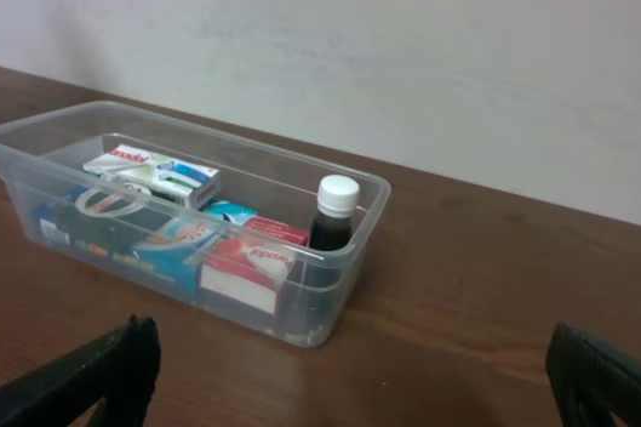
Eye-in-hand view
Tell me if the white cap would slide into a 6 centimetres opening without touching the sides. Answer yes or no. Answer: yes
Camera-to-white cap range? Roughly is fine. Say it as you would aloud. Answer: twenty-eight centimetres
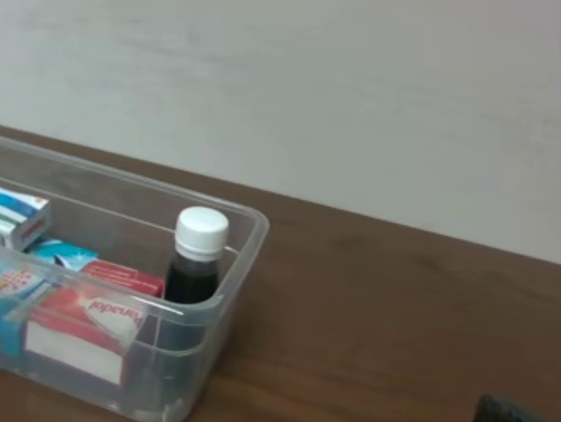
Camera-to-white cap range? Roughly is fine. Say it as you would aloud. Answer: twenty-eight centimetres
